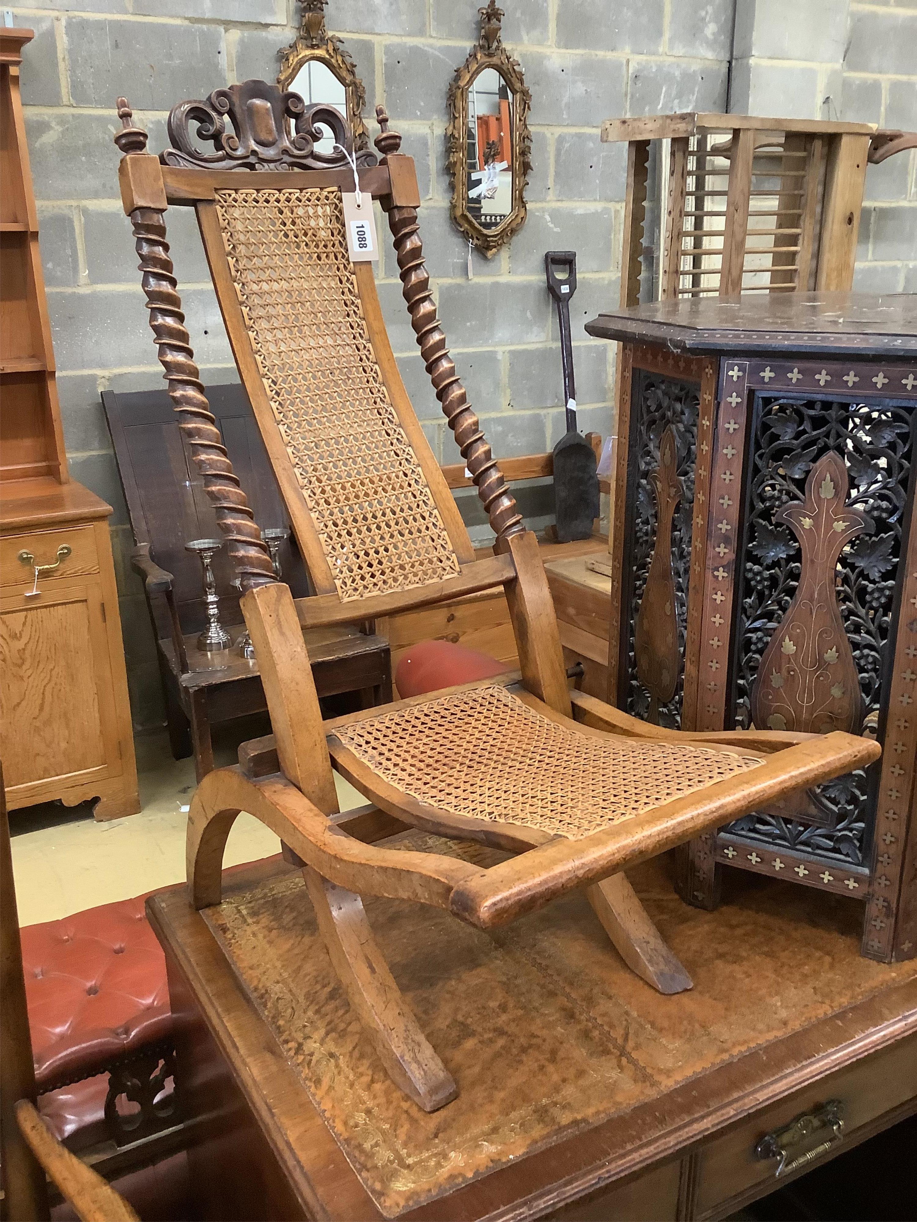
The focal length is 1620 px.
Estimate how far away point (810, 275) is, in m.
3.734
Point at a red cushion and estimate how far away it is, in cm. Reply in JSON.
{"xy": [93, 989], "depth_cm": 230.7}
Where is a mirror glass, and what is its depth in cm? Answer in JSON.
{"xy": [489, 149], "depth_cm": 376.8}
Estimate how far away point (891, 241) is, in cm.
456.6
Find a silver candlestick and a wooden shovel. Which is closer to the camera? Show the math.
Silver candlestick: at (211, 597), depth ≈ 331.4 cm
Wooden shovel: at (574, 441), depth ≈ 401.9 cm
Compare the depths: 331.4 < 401.9
Closer: silver candlestick
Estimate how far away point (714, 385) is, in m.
2.085
